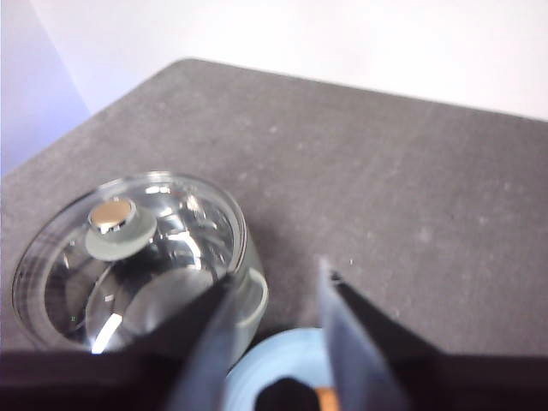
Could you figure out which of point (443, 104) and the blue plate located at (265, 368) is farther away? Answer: Point (443, 104).
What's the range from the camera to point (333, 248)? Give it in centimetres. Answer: 54.9 cm.
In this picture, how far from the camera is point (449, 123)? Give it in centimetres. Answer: 71.3 cm.
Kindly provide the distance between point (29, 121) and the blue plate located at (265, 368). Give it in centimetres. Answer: 134.9 cm.
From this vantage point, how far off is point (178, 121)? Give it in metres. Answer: 0.840 m.
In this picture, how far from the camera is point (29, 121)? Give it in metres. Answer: 1.355 m.
